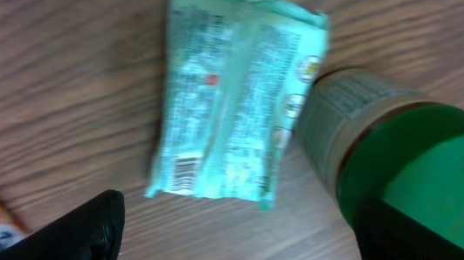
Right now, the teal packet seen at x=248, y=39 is 7 centimetres from the gripper tips.
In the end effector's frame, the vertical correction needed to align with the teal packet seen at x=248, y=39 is 4 centimetres up.
